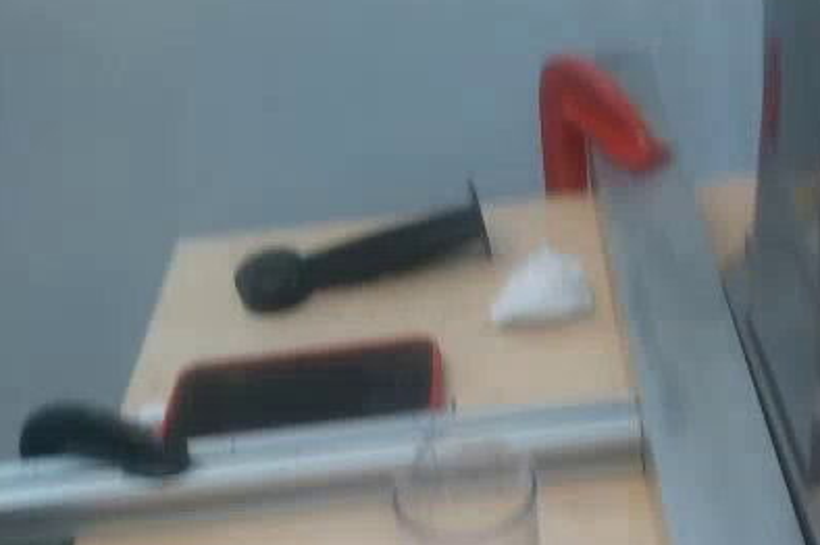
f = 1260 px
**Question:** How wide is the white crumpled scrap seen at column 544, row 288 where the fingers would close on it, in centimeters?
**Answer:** roughly 5.0 centimeters

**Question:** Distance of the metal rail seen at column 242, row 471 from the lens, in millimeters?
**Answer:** roughly 603 millimeters

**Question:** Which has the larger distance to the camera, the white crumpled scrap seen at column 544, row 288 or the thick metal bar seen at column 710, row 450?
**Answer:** the white crumpled scrap

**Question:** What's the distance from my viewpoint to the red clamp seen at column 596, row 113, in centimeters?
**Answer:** roughly 73.1 centimeters

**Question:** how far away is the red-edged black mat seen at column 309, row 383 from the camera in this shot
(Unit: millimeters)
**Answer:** roughly 669 millimeters

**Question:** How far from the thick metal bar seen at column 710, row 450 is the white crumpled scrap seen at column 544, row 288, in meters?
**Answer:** roughly 0.196 meters

